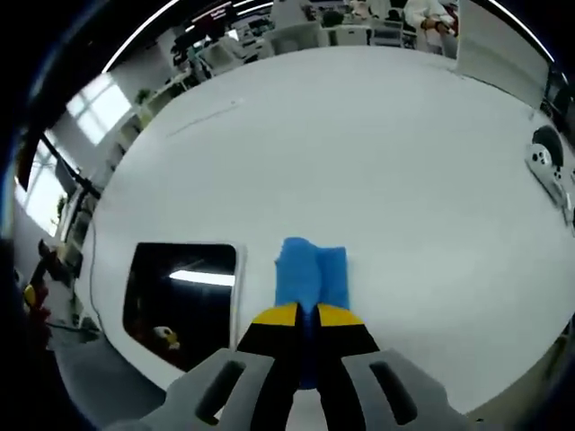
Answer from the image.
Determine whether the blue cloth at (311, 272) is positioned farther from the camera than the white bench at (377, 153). no
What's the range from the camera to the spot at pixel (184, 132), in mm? 418 mm
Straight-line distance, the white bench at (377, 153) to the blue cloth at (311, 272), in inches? 7.2 in
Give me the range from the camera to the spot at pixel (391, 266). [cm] 15.0 cm
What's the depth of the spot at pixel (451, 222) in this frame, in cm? 15.2 cm
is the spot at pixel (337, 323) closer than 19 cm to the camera yes
